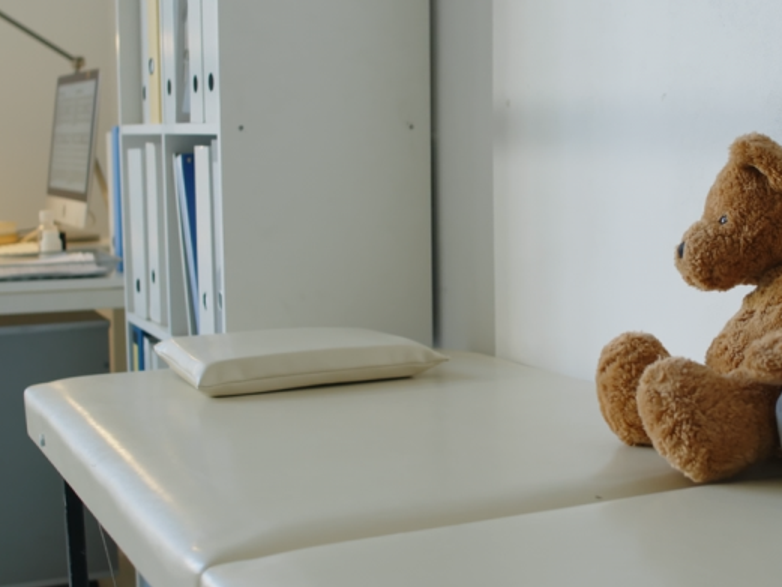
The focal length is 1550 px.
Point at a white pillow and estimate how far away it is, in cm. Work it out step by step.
Position in the image: (291, 358)
Edges: (165, 361), (442, 355)
Size in pixels = sqrt((442 - 165)^2 + (361 - 355)^2) = 277 px
Real size ≈ 38.1 cm
Distance from the camera = focal length * real size / size in pixels = 1550 * 38.1 / 277 = 213.2 cm
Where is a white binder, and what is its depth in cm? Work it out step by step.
Position in the image: (218, 237)
Edges: (215, 138), (222, 332)
Size in pixels = sqrt((222 - 215)^2 + (332 - 138)^2) = 194 px
Real size ≈ 31.2 cm
Distance from the camera = focal length * real size / size in pixels = 1550 * 31.2 / 194 = 249.3 cm
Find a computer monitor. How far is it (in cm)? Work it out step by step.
Position in the image: (72, 149)
Edges: (66, 227), (81, 71)
Size in pixels = sqrt((81 - 66)^2 + (227 - 71)^2) = 157 px
Real size ≈ 39.1 cm
Distance from the camera = focal length * real size / size in pixels = 1550 * 39.1 / 157 = 386.0 cm
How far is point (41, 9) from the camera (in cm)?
423.8
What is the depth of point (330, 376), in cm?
214.8
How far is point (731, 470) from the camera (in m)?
1.66
